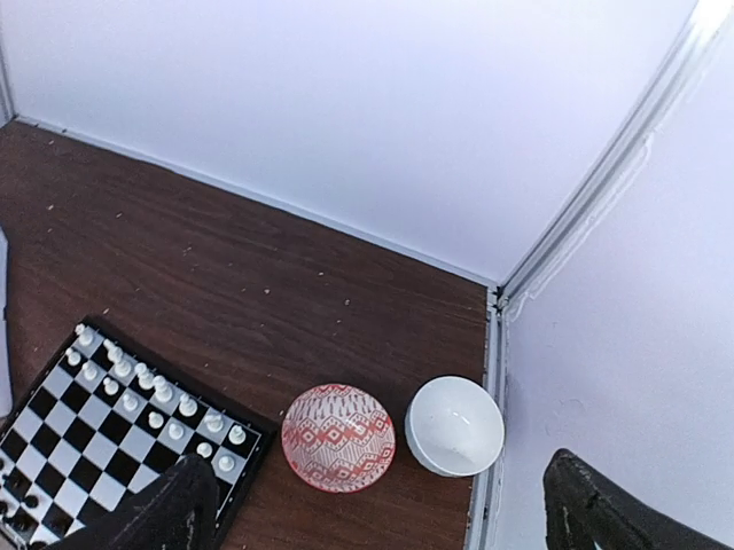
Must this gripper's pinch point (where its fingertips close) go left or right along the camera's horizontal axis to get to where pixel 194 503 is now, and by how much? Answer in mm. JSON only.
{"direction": "left", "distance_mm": 48}

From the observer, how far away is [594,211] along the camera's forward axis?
49.9 cm

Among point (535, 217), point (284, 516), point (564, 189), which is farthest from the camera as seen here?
point (535, 217)

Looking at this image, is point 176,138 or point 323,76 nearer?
point 323,76

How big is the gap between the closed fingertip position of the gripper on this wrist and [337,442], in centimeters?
34.3

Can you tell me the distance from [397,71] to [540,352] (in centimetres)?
43.5

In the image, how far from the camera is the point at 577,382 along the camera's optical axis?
41.3 centimetres

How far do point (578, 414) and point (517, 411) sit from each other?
129 mm

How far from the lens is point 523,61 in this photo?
1.332 ft

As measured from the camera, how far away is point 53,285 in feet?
1.362

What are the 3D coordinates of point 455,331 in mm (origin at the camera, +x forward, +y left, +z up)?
(568, -124, -89)

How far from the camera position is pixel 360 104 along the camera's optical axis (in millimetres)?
500

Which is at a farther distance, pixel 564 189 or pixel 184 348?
pixel 564 189

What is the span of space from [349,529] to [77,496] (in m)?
0.291

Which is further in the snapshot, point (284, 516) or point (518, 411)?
point (518, 411)

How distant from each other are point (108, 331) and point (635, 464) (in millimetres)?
589

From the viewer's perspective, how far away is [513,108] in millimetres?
455

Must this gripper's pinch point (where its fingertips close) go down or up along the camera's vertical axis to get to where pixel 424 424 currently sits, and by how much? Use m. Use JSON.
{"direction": "down", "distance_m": 0.120}

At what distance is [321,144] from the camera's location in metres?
0.556

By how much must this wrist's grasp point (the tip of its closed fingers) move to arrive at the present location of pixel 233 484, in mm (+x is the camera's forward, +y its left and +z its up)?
(246, 143, -161)

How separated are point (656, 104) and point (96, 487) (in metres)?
0.780

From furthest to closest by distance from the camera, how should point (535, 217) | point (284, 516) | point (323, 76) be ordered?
point (535, 217) → point (323, 76) → point (284, 516)

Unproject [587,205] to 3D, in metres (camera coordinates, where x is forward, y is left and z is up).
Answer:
(0.505, -0.314, 0.097)

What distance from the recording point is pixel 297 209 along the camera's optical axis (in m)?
0.637

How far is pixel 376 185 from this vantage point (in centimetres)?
58.9

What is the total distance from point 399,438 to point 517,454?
16.6 centimetres

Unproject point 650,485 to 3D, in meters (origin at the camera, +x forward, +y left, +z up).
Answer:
(0.238, -0.237, -0.182)
